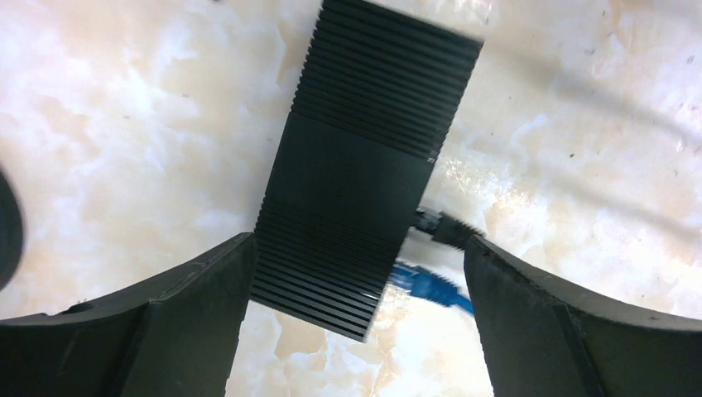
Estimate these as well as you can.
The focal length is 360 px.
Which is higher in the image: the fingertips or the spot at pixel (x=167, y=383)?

The fingertips.

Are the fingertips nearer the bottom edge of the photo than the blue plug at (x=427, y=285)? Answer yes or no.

No.

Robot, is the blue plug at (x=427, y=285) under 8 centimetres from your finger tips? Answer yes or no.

Yes.

